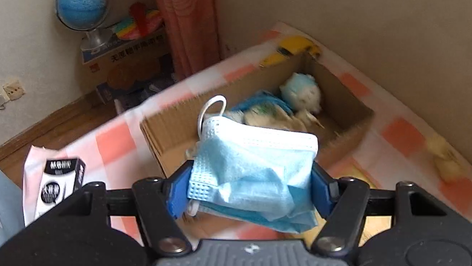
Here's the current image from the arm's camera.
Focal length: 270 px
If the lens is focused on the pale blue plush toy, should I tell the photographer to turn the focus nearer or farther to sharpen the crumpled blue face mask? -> nearer
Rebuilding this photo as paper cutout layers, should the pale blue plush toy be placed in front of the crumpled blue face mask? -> no
